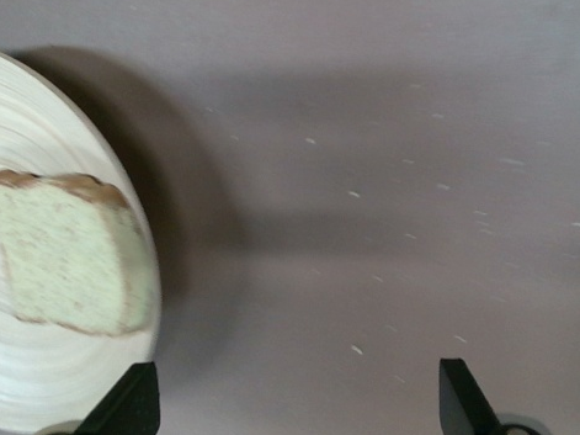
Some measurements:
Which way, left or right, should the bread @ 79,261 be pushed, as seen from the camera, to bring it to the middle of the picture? Right.
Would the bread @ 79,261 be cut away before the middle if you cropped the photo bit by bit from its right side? No.
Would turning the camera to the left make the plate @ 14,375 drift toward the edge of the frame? No.
